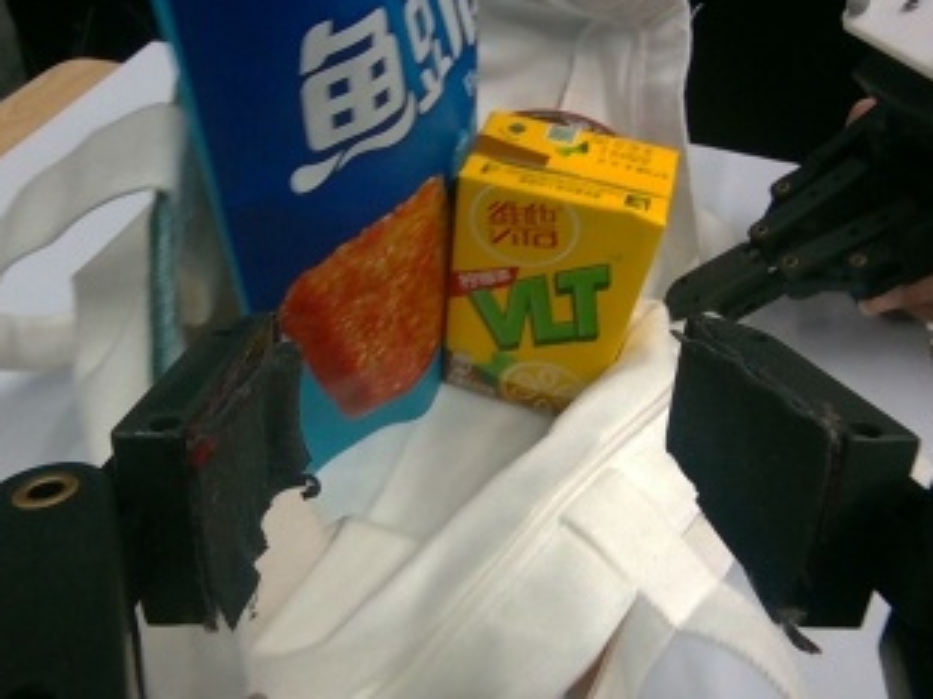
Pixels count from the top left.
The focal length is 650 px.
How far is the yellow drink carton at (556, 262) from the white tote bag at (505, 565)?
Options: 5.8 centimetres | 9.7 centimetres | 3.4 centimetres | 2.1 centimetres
9.7 centimetres
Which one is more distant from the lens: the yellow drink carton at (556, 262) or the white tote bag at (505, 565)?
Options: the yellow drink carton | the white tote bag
the yellow drink carton
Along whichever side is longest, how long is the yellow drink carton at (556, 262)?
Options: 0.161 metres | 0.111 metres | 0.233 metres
0.111 metres
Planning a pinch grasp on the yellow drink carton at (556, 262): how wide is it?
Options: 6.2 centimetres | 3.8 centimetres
6.2 centimetres
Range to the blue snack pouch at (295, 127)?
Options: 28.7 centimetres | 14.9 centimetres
14.9 centimetres
